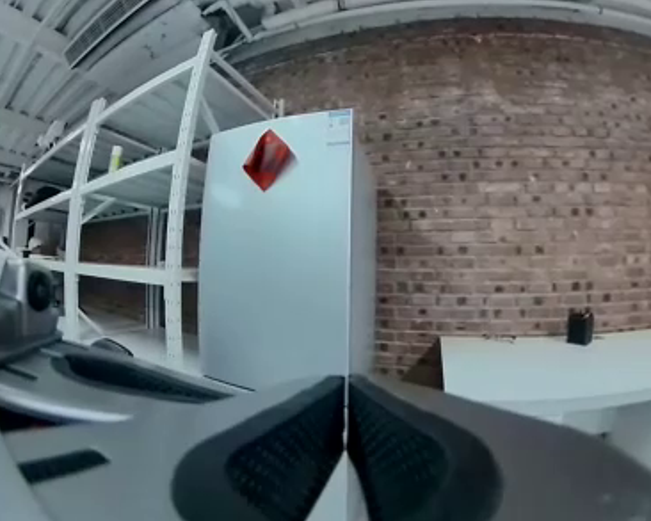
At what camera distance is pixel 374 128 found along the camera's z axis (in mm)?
1289

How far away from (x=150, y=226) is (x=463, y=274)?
1.983m

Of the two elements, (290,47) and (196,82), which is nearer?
(196,82)

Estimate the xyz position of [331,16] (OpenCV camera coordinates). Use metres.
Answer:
(0.007, -1.372, 1.182)

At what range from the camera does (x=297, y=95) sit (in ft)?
4.775

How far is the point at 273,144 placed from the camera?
0.761 m

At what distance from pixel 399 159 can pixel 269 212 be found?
798 mm

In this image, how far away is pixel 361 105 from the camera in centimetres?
131.4

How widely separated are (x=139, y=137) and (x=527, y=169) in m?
2.228

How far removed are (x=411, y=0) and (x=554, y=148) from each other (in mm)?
1090

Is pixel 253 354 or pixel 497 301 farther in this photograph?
pixel 497 301

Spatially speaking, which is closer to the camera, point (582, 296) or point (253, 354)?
point (253, 354)

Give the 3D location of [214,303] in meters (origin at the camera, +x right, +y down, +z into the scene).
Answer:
(-0.355, 0.138, 0.836)

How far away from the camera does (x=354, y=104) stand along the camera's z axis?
132.7 cm

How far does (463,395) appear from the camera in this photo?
60.1cm

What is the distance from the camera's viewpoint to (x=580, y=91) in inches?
35.02

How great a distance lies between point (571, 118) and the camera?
3.029 ft

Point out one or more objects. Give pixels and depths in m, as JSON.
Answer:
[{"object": "desk", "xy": [578, 360], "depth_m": 0.676}]
